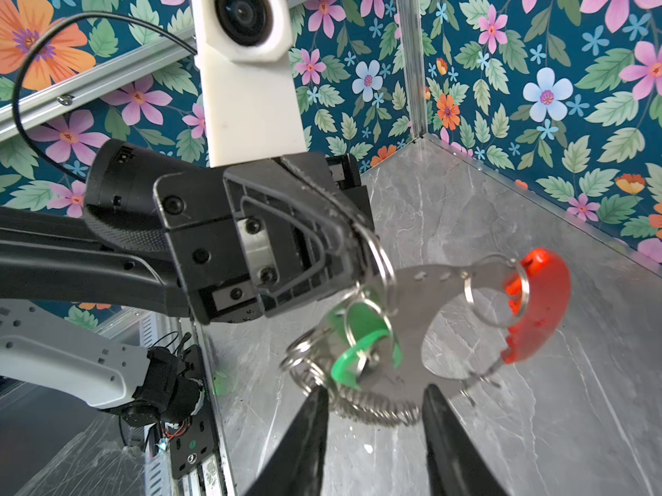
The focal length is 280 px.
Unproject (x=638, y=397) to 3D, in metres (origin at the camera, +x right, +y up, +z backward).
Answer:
(0.401, -0.185, -0.314)

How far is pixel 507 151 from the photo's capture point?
56.9 centimetres

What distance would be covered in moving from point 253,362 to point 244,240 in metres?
0.483

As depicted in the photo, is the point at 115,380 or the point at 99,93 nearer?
the point at 115,380

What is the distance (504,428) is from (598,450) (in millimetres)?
106

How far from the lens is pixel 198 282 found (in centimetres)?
13.8

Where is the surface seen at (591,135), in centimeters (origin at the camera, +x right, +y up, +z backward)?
(43.4, 17.6, -40.2)

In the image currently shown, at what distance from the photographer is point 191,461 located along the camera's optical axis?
47.6 centimetres

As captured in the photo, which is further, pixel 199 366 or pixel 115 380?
pixel 199 366

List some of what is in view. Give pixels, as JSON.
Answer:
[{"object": "key", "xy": [360, 347]}]

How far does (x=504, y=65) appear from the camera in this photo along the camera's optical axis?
18.76 inches

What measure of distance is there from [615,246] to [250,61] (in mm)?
623

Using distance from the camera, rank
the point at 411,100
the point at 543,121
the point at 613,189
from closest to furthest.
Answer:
the point at 613,189
the point at 543,121
the point at 411,100

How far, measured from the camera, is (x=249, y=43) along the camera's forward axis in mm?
126

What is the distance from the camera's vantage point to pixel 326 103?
67.6cm

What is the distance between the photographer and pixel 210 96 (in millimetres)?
129

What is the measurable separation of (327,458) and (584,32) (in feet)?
2.257

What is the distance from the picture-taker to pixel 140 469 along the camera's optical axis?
0.510 m
